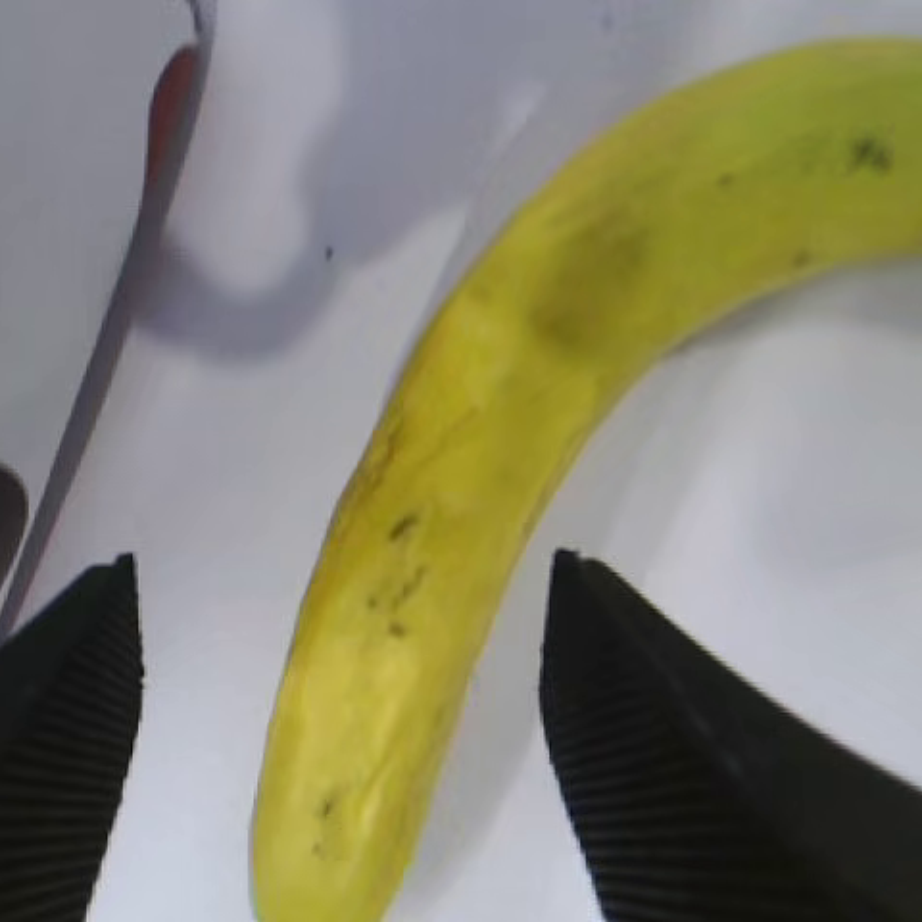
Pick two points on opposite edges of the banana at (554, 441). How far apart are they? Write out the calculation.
True span ≈ 15.1 cm
Edge pixels: (259, 786), (898, 41)
Span in the image = √((898 - 259)² + (786 - 41)²) = 982 px
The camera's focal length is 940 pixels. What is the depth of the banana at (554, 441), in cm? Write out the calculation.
Distance from the camera = focal length · true span / span in the image = 940 · 15.1 / 982 = 14.5 cm
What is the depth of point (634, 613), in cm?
10.1
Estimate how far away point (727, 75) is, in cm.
13.3
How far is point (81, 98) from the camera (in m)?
0.159
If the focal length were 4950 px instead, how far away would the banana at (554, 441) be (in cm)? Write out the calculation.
Distance from the camera = focal length · true span / span in the image = 4950 · 15.1 / 982 = 76.1 cm
